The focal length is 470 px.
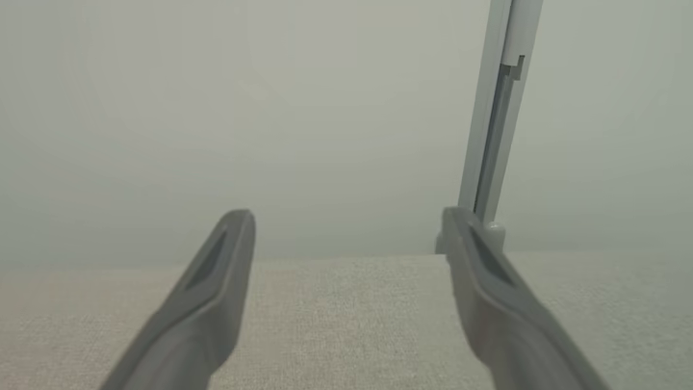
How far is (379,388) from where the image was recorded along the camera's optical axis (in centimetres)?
27.2

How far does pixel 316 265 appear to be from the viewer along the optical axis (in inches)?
16.32

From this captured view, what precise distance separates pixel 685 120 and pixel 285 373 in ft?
2.465

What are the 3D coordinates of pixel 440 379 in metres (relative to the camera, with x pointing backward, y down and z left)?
(-0.281, 0.110, -0.056)

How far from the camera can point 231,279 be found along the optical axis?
0.086 meters

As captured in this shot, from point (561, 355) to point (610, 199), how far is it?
0.810 m

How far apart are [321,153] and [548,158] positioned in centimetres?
35.3

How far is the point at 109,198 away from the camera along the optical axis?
631 mm

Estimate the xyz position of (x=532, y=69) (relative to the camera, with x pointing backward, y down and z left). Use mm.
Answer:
(-657, -177, -263)

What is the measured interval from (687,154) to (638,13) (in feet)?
0.872

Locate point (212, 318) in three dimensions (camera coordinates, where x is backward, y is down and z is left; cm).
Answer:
(-7.9, 2.0, 2.2)

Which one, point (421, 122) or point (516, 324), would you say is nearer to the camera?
point (516, 324)

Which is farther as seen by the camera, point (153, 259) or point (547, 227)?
point (547, 227)

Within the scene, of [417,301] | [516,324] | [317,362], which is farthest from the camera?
[417,301]

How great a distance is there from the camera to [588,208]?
773 mm

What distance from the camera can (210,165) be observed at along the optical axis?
63.5 cm

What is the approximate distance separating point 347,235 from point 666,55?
538mm

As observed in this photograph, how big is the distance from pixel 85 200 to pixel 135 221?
0.067 m

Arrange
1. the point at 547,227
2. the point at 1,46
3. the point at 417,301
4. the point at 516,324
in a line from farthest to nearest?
the point at 547,227
the point at 1,46
the point at 417,301
the point at 516,324

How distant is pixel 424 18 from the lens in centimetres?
59.9

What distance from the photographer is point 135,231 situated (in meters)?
0.657

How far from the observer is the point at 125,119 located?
59.2 cm

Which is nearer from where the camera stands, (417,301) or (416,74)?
(417,301)
